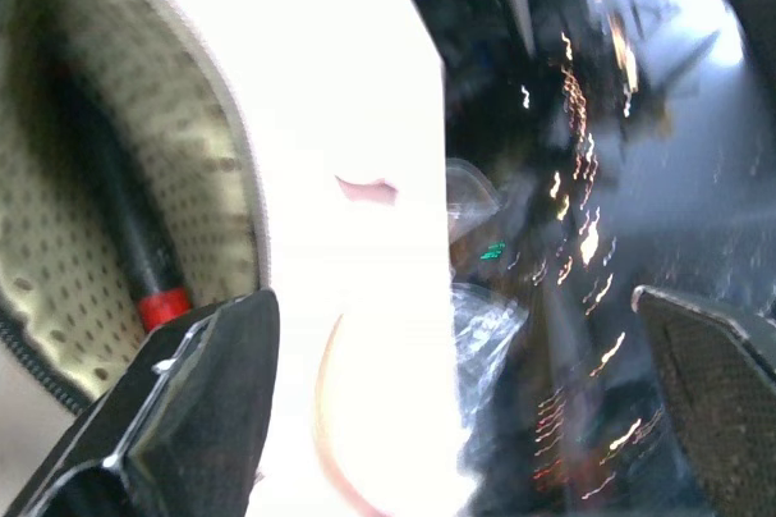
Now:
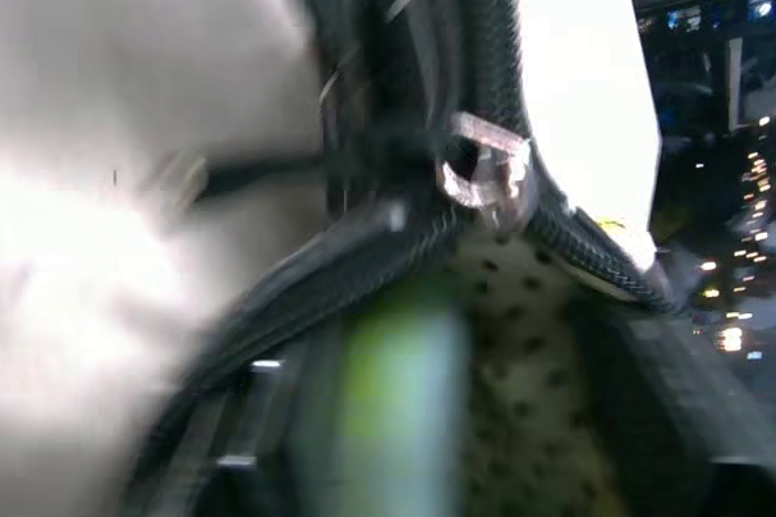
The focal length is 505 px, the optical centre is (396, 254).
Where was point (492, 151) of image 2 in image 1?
out of view
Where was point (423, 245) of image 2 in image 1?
out of view
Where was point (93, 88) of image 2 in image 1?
out of view
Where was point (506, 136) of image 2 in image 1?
out of view
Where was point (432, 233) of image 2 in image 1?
out of view
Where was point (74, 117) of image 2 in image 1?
out of view
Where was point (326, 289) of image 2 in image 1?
out of view
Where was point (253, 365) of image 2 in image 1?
out of view
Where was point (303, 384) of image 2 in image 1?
out of view
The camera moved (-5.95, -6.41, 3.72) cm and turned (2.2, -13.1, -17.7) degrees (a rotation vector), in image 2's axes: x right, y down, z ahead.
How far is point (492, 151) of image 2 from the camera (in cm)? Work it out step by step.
In image 1: out of view, so can't triangulate
Estimated depth ≈ 6.6 cm
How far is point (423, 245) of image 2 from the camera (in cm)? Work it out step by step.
In image 1: out of view, so can't triangulate
Estimated depth ≈ 6.8 cm
